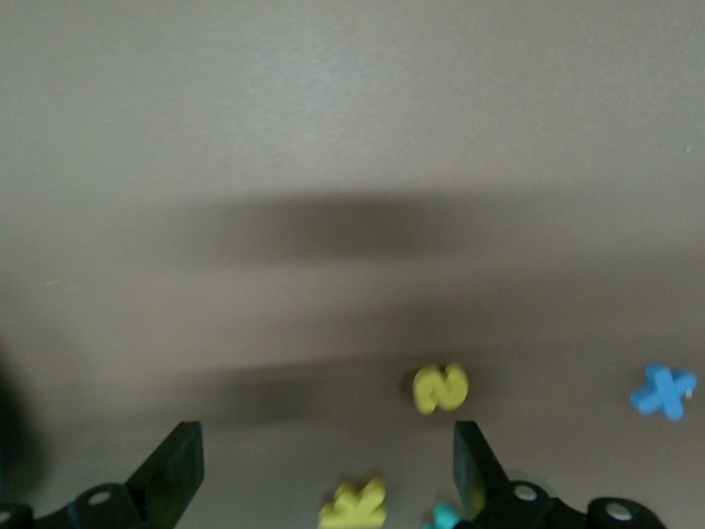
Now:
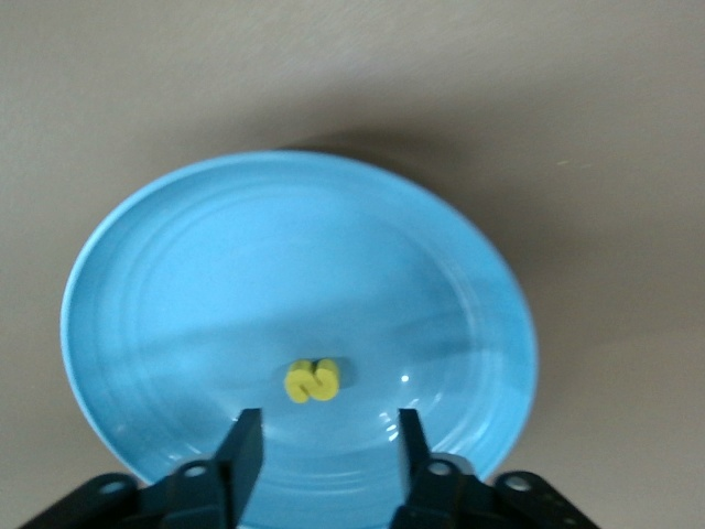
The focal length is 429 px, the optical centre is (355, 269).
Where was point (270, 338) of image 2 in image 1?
out of view
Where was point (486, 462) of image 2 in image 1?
out of view
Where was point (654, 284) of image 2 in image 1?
[158, 404]
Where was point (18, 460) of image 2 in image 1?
out of view
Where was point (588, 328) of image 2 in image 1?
[106, 437]
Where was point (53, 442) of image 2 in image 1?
out of view
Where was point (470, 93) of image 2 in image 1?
out of view
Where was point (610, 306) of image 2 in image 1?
[122, 419]
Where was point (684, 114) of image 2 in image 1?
[151, 264]
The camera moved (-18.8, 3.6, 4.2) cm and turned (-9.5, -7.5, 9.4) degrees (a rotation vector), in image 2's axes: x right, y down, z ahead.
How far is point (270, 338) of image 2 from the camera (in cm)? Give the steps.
Match in image 1: out of view, so can't triangulate
Depth ≈ 19.2 cm
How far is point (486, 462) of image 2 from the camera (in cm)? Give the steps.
Match in image 1: out of view, so can't triangulate
Depth ≈ 19.5 cm
